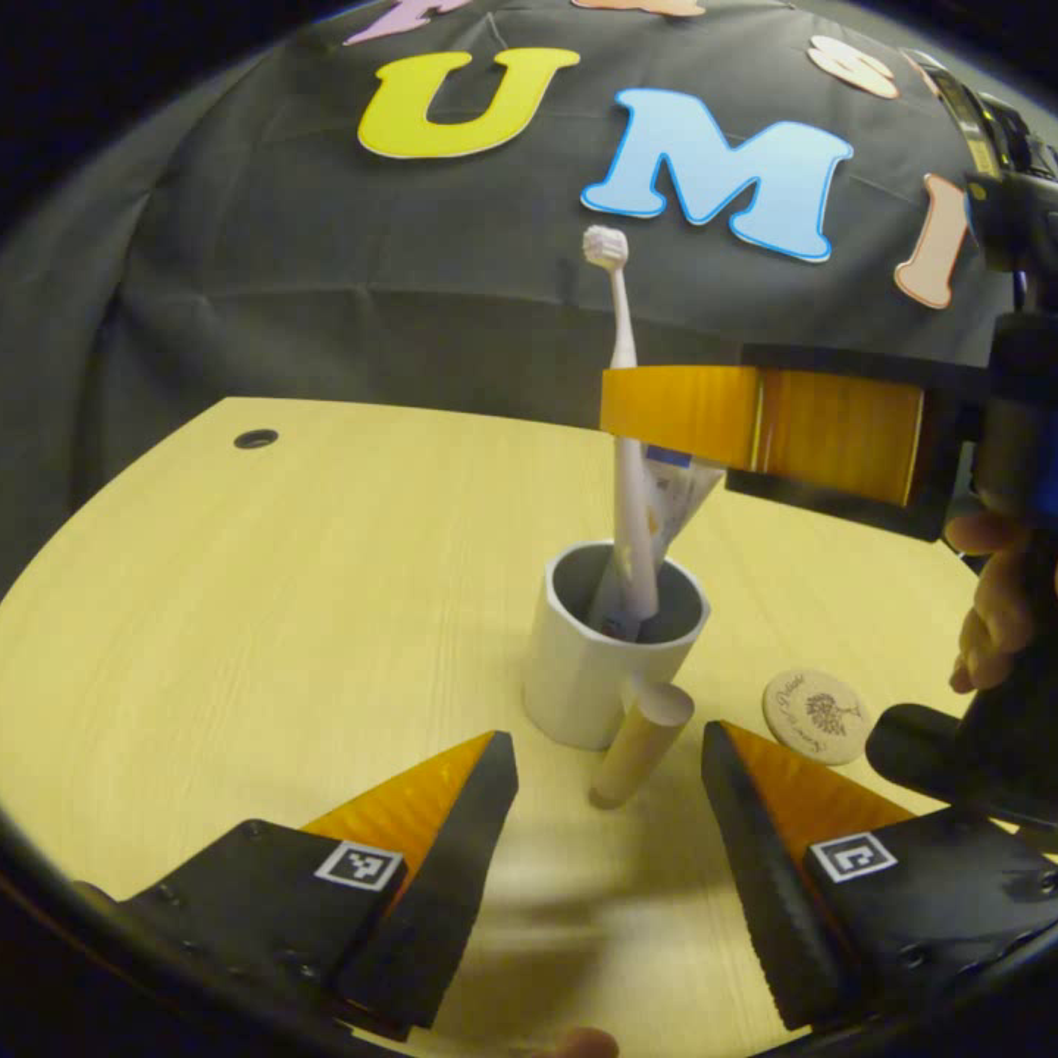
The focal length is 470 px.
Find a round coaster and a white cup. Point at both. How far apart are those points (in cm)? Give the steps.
Round coaster: at (814, 710), depth ~ 32.0 cm
White cup: at (579, 663), depth ~ 21.4 cm
Offset in the image plane ~ 19.7 cm
Depth offset = 32.0 - 21.4 = 10.6 cm
Distance = sqrt(offset in the image plane**2 + depth offset**2) = sqrt(19.7**2 + 10.6**2) = 22.4 cm
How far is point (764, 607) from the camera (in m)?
0.42
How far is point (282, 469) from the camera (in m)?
0.43
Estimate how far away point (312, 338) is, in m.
0.62
